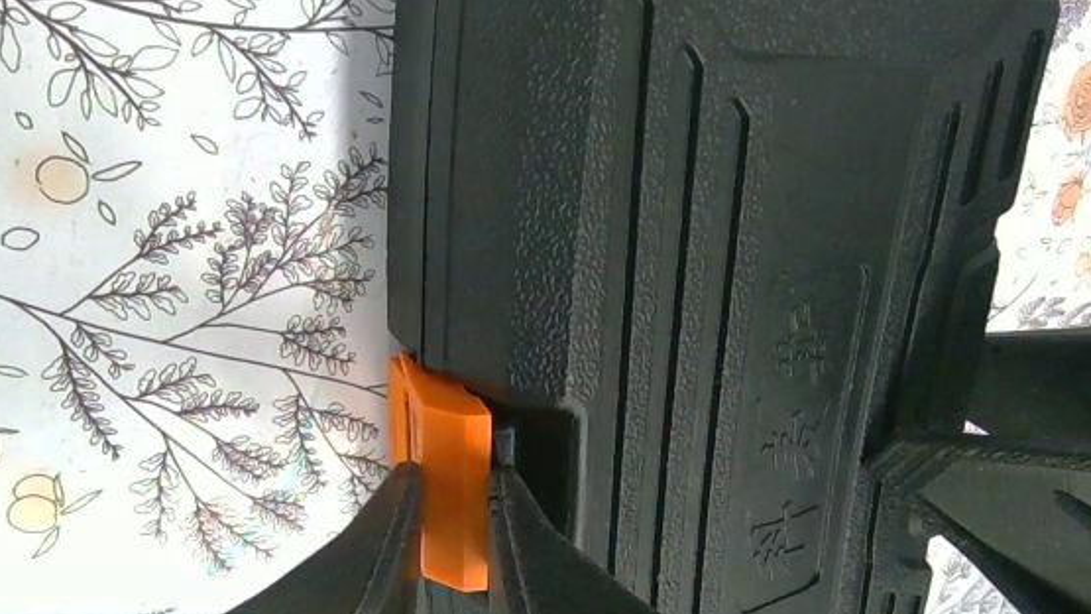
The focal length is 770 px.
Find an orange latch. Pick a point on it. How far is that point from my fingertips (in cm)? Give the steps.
Where the fingertips would meet: pixel (449, 481), depth: about 14.9 cm
Orange latch: pixel (439, 424), depth: about 13.8 cm
Forward = object depth - fingertip depth = 13.8 - 14.9 = -1.1 cm
Right of the fingertips: about -0.2 cm
Down from the fingertips: about -1.2 cm
Straight-line distance = sqrt(forward^2 + right^2 + down^2) = sqrt((-1.1)^2 + (-0.2)^2 + (-1.2)^2) = 1.6 cm
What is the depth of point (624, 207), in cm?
12.8
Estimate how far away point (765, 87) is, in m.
0.134
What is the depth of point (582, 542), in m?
0.147
